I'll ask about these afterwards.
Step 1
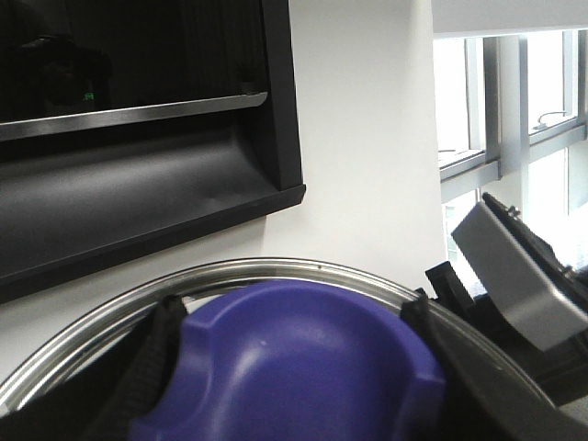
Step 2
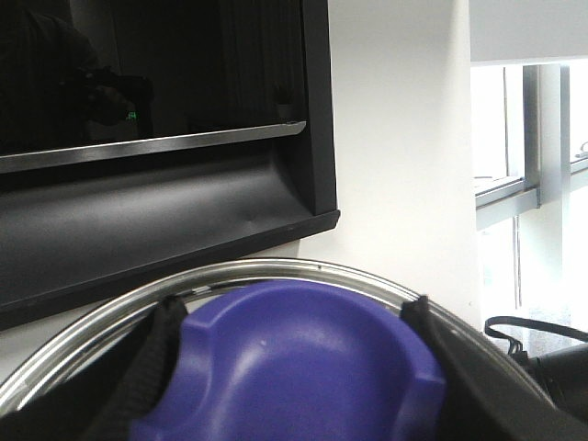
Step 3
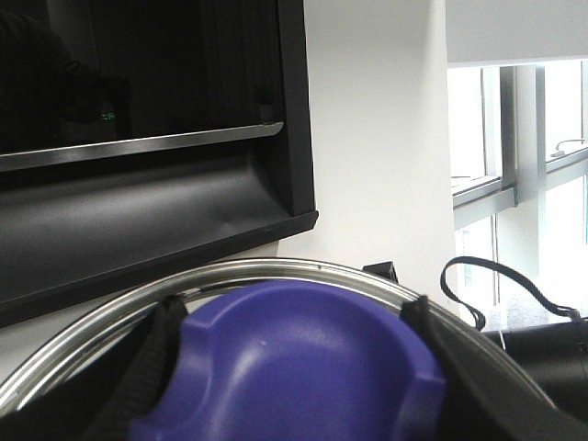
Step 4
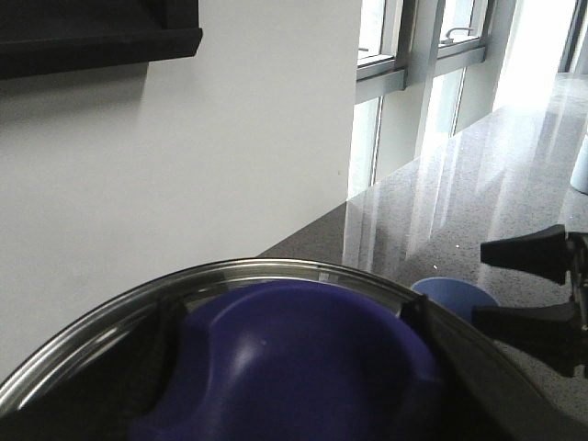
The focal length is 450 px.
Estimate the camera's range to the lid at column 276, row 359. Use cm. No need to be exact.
Around 9 cm
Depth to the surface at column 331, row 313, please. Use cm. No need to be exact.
Around 10 cm
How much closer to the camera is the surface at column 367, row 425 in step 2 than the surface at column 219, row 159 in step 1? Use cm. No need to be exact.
40 cm
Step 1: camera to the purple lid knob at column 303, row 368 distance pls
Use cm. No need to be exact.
Around 9 cm
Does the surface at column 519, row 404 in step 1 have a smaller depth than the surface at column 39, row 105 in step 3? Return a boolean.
True
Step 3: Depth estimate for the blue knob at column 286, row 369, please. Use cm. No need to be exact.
Around 9 cm
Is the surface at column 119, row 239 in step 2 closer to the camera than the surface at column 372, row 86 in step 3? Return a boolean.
True
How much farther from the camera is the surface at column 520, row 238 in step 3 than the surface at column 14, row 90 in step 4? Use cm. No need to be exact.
144 cm
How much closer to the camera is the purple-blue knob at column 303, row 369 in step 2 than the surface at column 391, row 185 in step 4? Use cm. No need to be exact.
82 cm
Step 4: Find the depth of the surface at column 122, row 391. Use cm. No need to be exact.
Around 9 cm
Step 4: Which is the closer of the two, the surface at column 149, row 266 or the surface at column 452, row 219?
The surface at column 149, row 266
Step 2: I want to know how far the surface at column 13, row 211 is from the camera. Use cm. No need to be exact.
Around 37 cm
